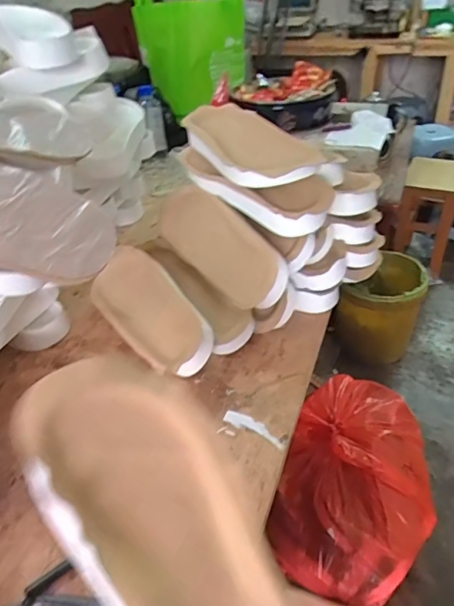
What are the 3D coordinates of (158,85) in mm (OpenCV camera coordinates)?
(-181, -574, 1232)

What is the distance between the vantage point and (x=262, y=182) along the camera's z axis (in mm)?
532

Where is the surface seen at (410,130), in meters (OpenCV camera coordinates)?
(0.962, -0.903, 2.448)

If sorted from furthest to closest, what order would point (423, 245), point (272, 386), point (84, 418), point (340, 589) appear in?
1. point (423, 245)
2. point (340, 589)
3. point (272, 386)
4. point (84, 418)

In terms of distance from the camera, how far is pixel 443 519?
111.6 centimetres

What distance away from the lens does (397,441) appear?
101.1 cm

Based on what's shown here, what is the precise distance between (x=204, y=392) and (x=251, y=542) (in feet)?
0.849

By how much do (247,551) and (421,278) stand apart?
51.72 inches

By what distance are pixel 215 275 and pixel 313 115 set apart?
714 mm

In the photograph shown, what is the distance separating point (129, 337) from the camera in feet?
1.877

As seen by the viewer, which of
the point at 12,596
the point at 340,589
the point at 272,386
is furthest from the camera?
the point at 340,589

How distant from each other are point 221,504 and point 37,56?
0.570 meters

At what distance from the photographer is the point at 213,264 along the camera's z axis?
1.904ft

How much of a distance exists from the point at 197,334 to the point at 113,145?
0.332 meters

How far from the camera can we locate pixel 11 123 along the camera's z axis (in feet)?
1.545

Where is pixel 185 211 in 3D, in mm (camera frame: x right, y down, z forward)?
(-56, -124, 633)

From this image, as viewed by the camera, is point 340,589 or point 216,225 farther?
point 340,589

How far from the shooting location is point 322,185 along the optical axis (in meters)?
0.562

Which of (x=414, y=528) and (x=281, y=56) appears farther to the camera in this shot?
(x=281, y=56)

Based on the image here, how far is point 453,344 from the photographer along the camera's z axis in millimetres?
1594

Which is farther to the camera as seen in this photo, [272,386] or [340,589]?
[340,589]

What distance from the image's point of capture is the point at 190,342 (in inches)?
20.83

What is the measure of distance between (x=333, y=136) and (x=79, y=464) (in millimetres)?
1007
